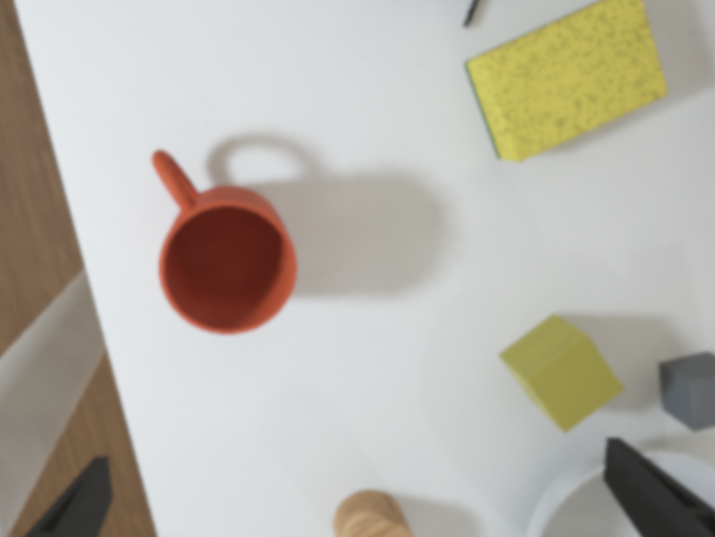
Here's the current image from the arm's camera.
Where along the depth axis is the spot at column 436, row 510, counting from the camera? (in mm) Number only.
527
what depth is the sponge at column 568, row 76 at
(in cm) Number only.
43.9
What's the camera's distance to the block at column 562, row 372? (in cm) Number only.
46.3
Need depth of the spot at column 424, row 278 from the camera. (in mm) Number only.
485
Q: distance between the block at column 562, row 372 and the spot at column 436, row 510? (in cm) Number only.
15.0
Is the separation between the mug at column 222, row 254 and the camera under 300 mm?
no
